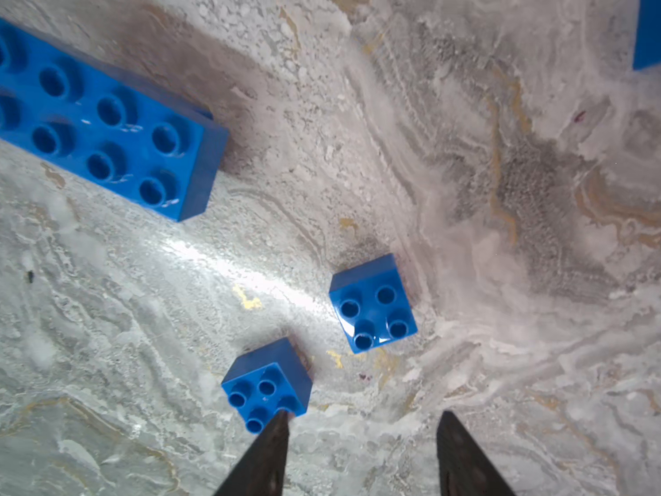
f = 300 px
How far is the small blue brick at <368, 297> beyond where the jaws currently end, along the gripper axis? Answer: about 0.05 metres
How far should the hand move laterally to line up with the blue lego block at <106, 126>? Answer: 0.07 metres to the left
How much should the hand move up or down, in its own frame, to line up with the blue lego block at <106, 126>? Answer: 0.08 metres up
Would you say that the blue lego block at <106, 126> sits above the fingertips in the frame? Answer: yes
